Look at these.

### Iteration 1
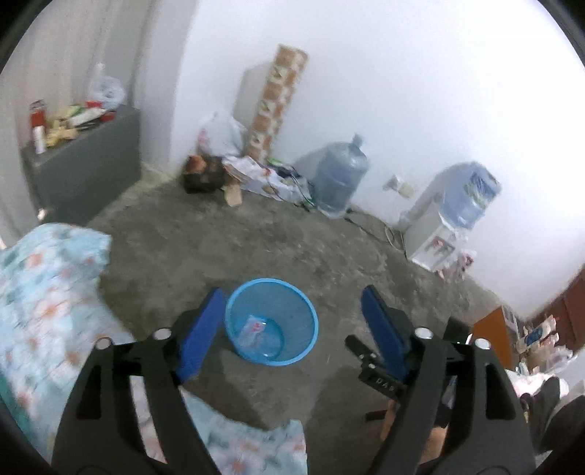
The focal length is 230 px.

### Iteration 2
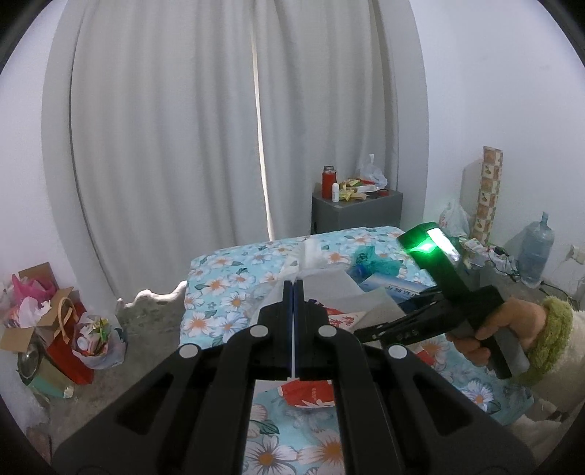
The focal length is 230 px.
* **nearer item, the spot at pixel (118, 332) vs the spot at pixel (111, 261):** spot at pixel (118, 332)
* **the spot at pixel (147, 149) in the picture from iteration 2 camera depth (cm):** 90.1
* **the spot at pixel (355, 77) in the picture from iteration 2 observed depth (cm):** 121.5
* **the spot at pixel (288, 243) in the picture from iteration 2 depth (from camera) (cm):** 61.5
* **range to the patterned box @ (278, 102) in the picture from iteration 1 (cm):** 103.4
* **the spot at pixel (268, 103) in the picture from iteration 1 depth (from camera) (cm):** 104.3
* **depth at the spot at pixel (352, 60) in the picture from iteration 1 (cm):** 91.8
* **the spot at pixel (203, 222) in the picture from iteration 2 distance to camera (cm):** 114.1
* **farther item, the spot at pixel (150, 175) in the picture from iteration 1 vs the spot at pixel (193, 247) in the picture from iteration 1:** spot at pixel (150, 175) in the picture from iteration 1
